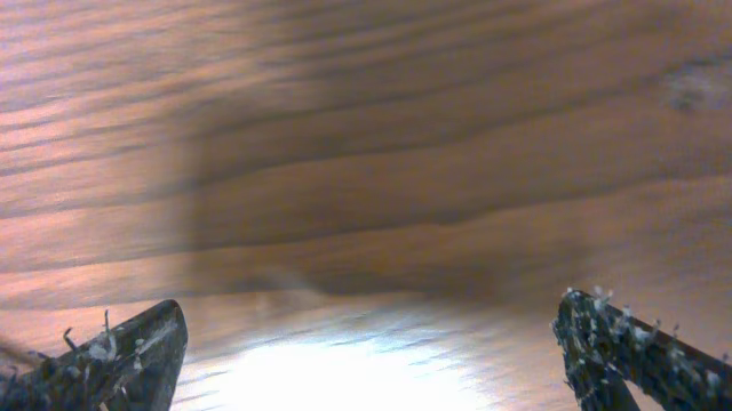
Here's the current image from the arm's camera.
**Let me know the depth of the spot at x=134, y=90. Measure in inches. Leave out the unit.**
4.7

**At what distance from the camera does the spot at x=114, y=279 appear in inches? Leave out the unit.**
4.7

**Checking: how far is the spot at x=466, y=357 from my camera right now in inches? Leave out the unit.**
4.8

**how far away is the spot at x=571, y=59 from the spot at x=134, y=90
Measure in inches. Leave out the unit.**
5.7

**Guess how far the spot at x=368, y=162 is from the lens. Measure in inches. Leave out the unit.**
4.8

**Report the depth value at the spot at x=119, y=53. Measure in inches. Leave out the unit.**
4.7

